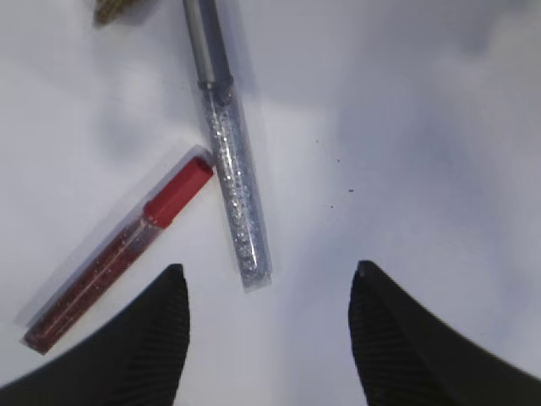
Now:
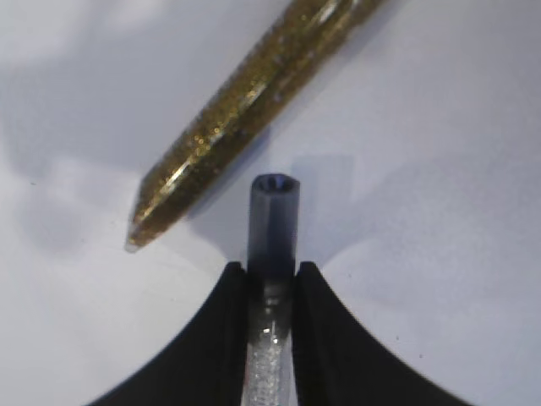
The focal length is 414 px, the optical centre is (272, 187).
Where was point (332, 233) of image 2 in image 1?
[253, 36]
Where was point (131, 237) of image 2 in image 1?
[97, 17]
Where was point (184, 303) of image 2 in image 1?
[144, 109]
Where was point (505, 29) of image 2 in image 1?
out of view
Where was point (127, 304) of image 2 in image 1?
[99, 111]
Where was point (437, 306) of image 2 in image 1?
[343, 108]
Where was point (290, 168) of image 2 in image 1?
out of view
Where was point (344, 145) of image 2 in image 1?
out of view
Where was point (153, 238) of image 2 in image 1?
[113, 20]
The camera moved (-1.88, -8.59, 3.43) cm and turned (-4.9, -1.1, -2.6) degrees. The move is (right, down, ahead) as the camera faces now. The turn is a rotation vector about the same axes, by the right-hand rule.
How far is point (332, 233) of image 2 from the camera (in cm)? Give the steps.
Match in image 1: (253, 36)
Lens distortion: small
Without the rotation = (253, 36) rotated by (4.9, 1.1, 2.6) degrees = (268, -6)
Parallax in y = -6 - 233 = -239 px
Pixels from centre = -6 - 187 = -193 px
Depth = (focal length · move down - pixels from centre · move ahead) / parallax = (414 · (-8.59) - (-193) · 3.43) / (-239) = (-3556.26 - (-661.99)) / (-239) = -2894.27 / (-239) = 12.1 cm
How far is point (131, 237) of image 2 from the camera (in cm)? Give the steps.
Match in image 1: (97, 17)
Lens distortion: small
Without the rotation = (97, 17) rotated by (4.9, 1.1, 2.6) degrees = (108, -32)
Parallax in y = -32 - 237 = -269 px
Pixels from centre = -32 - 187 = -219 px
Depth = (focal length · move down - pixels from centre · move ahead) / parallax = (414 · (-8.59) - (-219) · 3.43) / (-269) = (-3556.26 - (-751.17)) / (-269) = -2805.09 / (-269) = 10.4 cm
